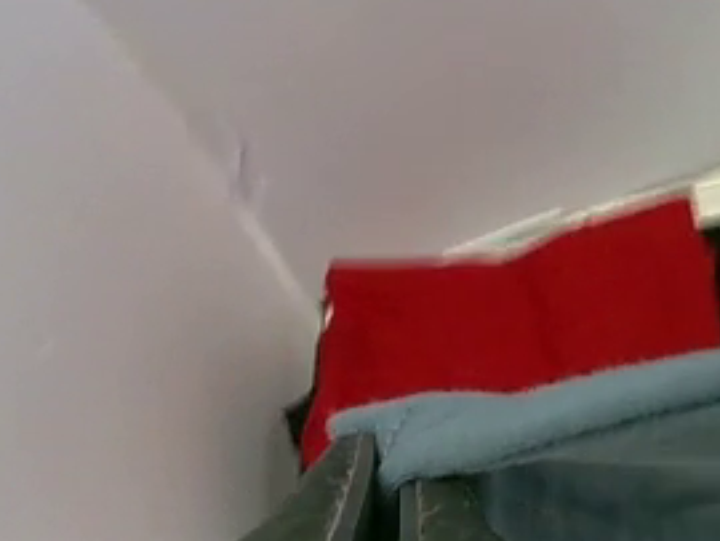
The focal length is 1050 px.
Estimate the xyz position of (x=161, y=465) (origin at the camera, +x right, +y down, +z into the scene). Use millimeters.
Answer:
(-118, 117, 628)

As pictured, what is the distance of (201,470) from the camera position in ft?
2.19

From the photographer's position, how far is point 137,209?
68.0cm

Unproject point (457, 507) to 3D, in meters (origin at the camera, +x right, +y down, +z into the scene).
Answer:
(0.011, 0.026, 0.112)

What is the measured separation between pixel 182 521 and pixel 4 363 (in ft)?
0.53

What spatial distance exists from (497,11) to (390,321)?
0.21 m

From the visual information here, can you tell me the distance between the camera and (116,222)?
654 mm

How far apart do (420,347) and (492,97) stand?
0.599ft

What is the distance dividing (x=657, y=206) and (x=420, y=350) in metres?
0.17

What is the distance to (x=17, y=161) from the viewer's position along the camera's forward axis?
0.58m

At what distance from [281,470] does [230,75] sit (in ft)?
0.93

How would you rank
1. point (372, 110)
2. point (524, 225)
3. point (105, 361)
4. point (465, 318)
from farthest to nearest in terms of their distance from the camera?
point (524, 225), point (372, 110), point (465, 318), point (105, 361)

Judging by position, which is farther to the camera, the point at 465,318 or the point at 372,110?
the point at 372,110

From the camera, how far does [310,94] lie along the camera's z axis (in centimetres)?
72.4

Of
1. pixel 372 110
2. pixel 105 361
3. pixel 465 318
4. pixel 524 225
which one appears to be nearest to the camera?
pixel 105 361

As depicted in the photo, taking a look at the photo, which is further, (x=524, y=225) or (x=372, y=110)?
(x=524, y=225)

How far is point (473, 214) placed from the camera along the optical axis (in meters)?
0.81

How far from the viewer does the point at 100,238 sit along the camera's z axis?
635mm

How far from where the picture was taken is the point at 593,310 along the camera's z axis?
0.62 m

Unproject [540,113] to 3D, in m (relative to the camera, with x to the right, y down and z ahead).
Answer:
(0.126, -0.108, 0.725)

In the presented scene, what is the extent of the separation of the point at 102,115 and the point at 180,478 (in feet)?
0.76

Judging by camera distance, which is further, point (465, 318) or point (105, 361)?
point (465, 318)

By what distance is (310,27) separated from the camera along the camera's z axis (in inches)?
26.87
